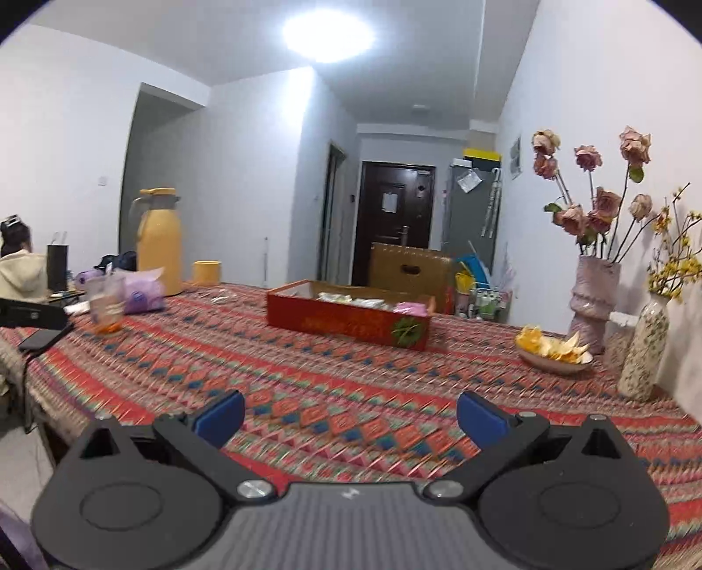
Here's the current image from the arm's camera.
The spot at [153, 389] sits 0.4 metres from the camera.
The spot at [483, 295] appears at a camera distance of 2.1 metres.
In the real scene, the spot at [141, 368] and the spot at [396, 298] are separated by 0.6 metres, point to point.
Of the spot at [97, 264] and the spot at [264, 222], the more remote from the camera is the spot at [264, 222].
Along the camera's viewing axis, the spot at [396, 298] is 0.8 metres out.
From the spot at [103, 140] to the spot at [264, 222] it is 1.9 metres.
